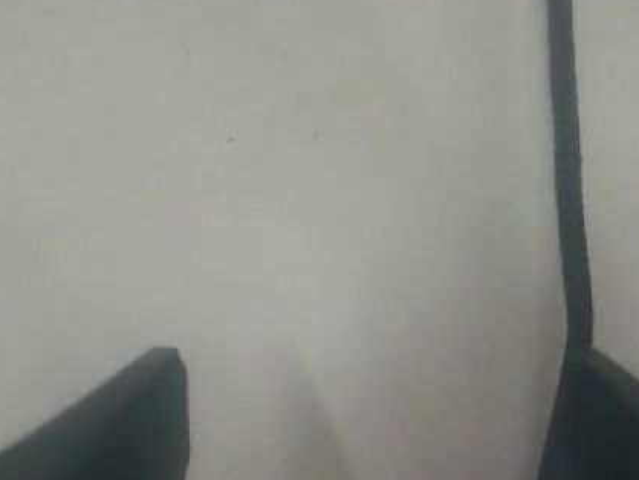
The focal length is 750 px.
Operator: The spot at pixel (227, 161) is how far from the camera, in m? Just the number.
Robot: 0.209
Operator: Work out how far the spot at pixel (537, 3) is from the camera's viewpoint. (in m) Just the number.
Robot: 0.204
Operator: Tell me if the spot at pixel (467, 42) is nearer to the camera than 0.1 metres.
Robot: No
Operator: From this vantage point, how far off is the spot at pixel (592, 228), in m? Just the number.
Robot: 0.188
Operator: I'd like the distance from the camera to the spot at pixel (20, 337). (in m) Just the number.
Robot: 0.208
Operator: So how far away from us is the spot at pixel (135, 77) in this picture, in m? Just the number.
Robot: 0.219
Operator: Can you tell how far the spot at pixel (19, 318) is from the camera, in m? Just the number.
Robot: 0.209
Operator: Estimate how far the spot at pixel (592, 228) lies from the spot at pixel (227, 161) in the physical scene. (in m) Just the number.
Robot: 0.099
